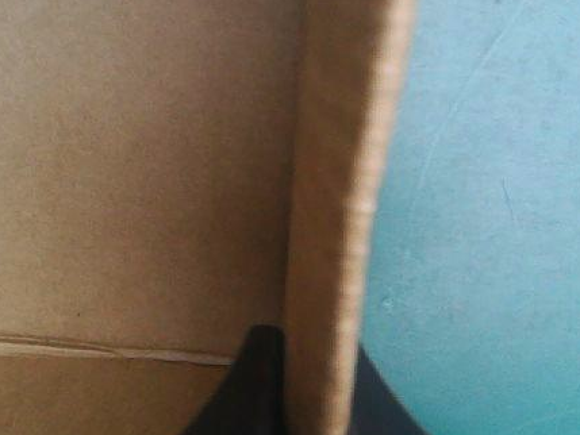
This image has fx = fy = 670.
- I want to know how far the surface at x=126, y=185 is from the camera.
- The depth is 17.5 cm.
- How far from the camera would you say the surface at x=521, y=4 is?
- 18.3 cm.
- Guess how far the surface at x=561, y=135 is from the lens.
- The depth is 19.1 cm.
- What's the depth of the surface at x=557, y=69 in this frame?
- It's 18.7 cm away.
- Taking depth into account, what's the distance between the surface at x=73, y=288 and the surface at x=33, y=195?
- Looks like 2.7 cm.
- Please report the distance between the lens and the surface at x=176, y=74.
- The camera is 17.3 cm from the surface at x=176, y=74.
